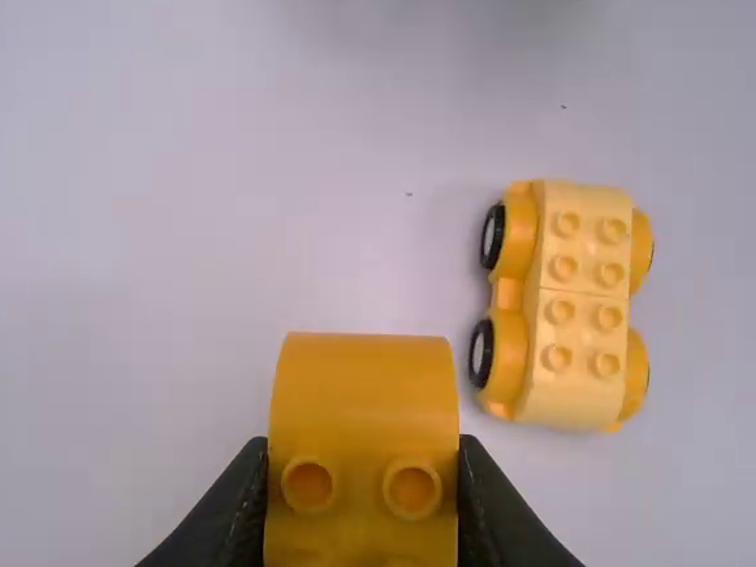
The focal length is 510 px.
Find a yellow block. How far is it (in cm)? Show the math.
Location: (363, 407)
Edge pixels: (270, 461), (456, 465)
Apparent span = sqrt((456 - 270)^2 + (465 - 461)^2) = 186 px
Physical span: about 3.1 cm
Distance = focal length * physical span / apparent span = 510 * 3.1 / 186 = 8.5 cm
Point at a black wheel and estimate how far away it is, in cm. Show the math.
Location: (483, 340)
Edge pixels: (476, 387), (485, 319)
Apparent span = sqrt((485 - 476)^2 + (387 - 319)^2) = 69 px
Physical span: about 2.7 cm
Distance = focal length * physical span / apparent span = 510 * 2.7 / 69 = 20.0 cm
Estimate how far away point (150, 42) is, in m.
0.24
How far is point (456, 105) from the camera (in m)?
0.24
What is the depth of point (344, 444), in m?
0.08
